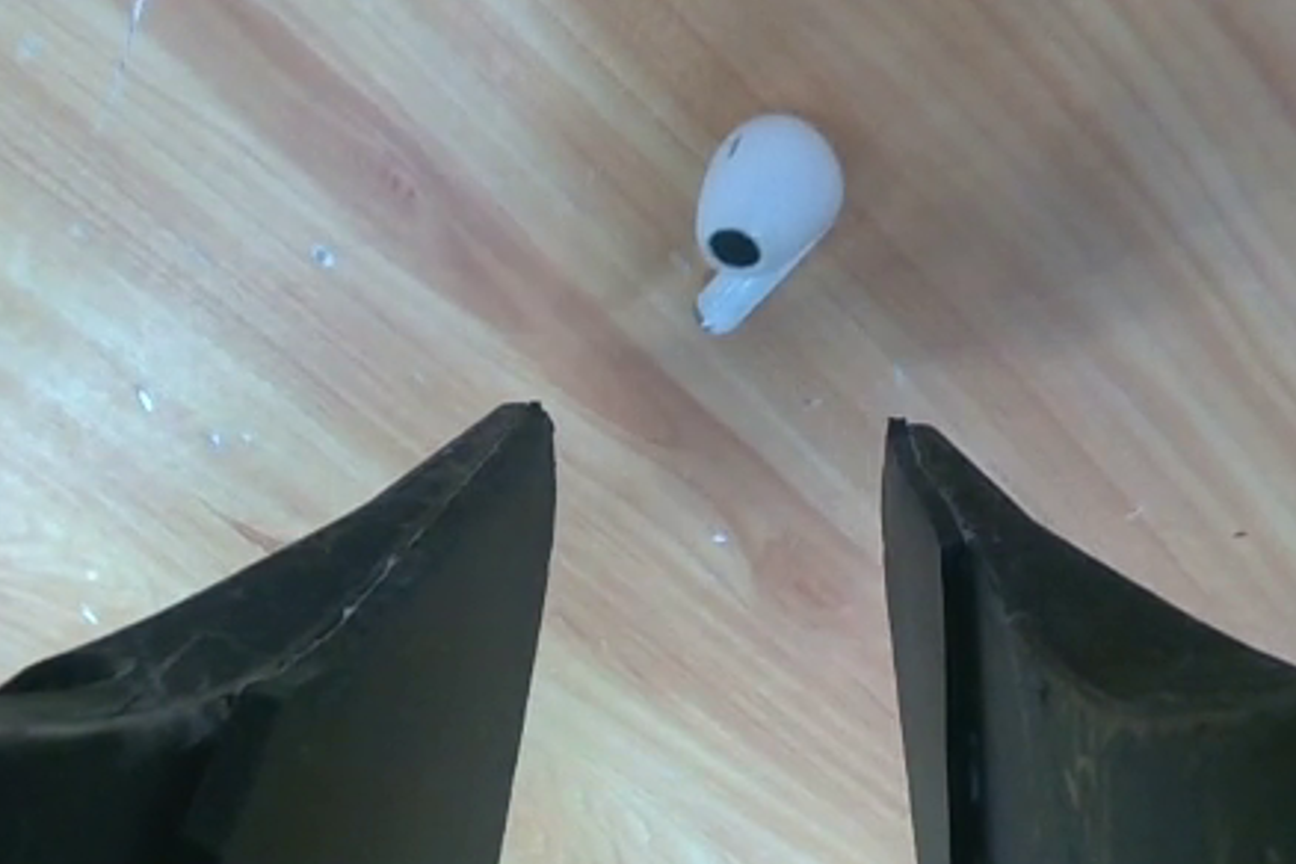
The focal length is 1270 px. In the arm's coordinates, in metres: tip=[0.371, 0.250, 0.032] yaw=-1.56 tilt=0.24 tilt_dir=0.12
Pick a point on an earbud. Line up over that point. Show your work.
Earbud: at (770, 196)
Where the gripper would land: (720, 342)
Error right in the image: about 0.006 m
Error up in the image: about 0.031 m
Image right, in the arm's axes = (cos(yaw), sin(yaw)) = (cos(-1.56), sin(-1.56)) = (0.011, -1.000)
Image up, in the arm's axes = (-sin(yaw), cos(yaw)) = (1.000, 0.011)
Move = error right * image right + error up * image up = 0.006 * (0.011, -1.000) + 0.031 * (1.000, 0.011) = (0.031, -0.006) m
New position = tip + move = (0.371, 0.250) + (0.031, -0.006) = (0.402, 0.244) m
Length of the move = sqrt(0.031^2 + (-0.006)^2) = 0.032 m
Lined up before moving (within 0.02 m)? 0.032 >= 0.02, so no
